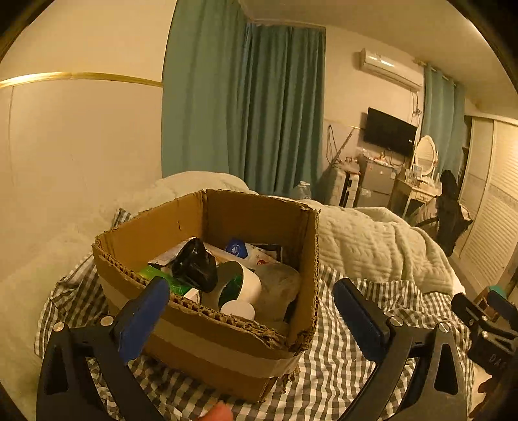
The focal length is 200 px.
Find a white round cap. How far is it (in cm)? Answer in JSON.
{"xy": [238, 309], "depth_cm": 17.4}
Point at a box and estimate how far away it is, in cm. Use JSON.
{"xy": [207, 353], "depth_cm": 13.2}
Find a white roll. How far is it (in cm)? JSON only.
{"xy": [241, 282], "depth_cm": 23.2}
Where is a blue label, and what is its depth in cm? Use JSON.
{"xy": [238, 248], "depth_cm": 35.6}
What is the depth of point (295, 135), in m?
2.12
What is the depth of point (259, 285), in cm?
24.5
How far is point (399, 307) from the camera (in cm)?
34.3
